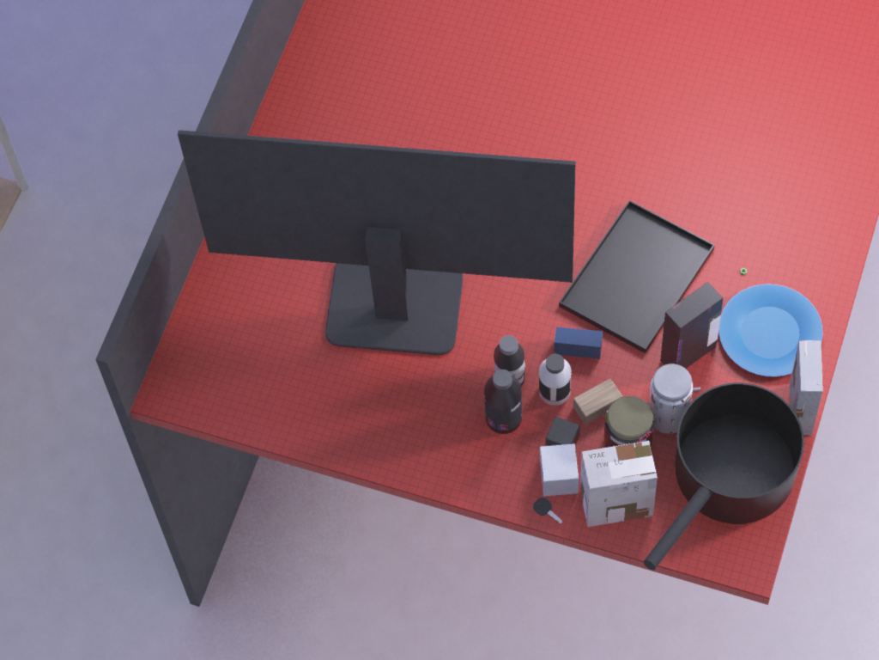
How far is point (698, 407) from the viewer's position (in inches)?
148.09

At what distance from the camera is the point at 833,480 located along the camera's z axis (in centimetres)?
476.3

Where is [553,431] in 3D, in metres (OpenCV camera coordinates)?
(0.184, 0.165, 3.789)

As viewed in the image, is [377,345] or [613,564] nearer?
[377,345]

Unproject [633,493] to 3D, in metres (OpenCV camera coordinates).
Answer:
(0.305, 0.256, 3.665)

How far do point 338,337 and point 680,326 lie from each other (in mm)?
588

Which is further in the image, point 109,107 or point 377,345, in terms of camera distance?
point 109,107

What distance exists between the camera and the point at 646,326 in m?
3.913

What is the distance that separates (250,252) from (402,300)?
0.861 feet

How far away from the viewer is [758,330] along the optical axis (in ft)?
12.798

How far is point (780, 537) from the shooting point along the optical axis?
147.16 inches

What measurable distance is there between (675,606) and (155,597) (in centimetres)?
104.3

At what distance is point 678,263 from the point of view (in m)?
3.965

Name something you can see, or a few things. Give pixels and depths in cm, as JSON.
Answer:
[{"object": "key", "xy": [545, 509], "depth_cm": 377.2}, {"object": "bottle", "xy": [554, 380], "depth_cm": 378.5}]

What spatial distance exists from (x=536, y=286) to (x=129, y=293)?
27.29 inches

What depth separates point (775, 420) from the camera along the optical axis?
3.790 m

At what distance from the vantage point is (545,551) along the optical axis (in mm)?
4719

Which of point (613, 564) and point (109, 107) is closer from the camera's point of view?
point (613, 564)
